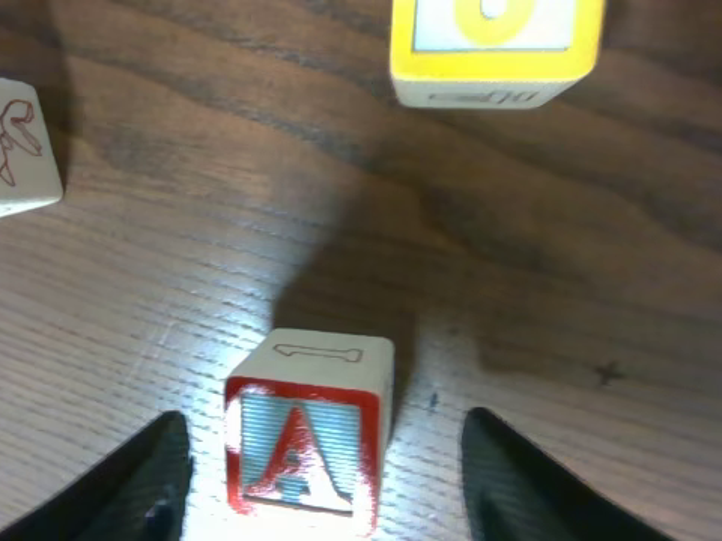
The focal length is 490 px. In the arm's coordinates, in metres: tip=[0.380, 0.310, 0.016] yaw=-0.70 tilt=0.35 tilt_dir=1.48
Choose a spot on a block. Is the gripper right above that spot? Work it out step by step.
Block: pixel (485, 53)
Going straight down, the gripper lands at: (317, 447)
Gap right in the picture: about 0.027 m
Gap up in the picture: about 0.069 m
Picture right, in the arm's axes = (cos(yaw), sin(yaw)) = (cos(-0.70), sin(-0.70)) = (0.765, -0.644)
Picture up, in the arm's axes = (-sin(yaw), cos(yaw)) = (0.644, 0.765)
Move = gap right * picture right + gap up * picture up = 0.027 * (0.765, -0.644) + 0.069 * (0.644, 0.765) = (0.065, 0.035) m
New position = tip + move = (0.380, 0.310) + (0.065, 0.035) = (0.445, 0.345) m
Distance to move = sqrt(0.065^2 + 0.035^2) = 0.074 m
Lined up (within 0.02 m)? 0.074 >= 0.02, so no
